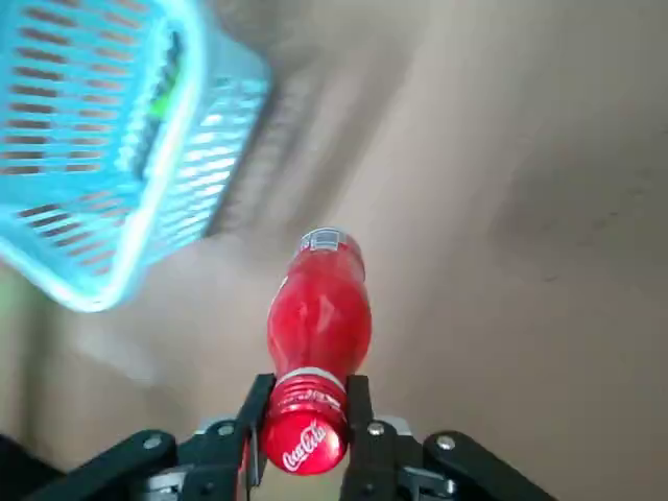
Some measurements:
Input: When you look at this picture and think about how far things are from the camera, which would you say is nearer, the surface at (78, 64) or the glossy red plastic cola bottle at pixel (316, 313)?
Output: the glossy red plastic cola bottle at pixel (316, 313)
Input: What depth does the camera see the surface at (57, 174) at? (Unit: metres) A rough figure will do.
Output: about 0.50 metres
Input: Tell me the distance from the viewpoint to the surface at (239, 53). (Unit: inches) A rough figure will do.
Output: about 15 inches
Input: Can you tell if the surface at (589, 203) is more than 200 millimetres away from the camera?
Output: yes
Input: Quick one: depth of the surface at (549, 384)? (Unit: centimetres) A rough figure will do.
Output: about 46 centimetres
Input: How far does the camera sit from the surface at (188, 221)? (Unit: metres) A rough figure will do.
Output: about 0.47 metres
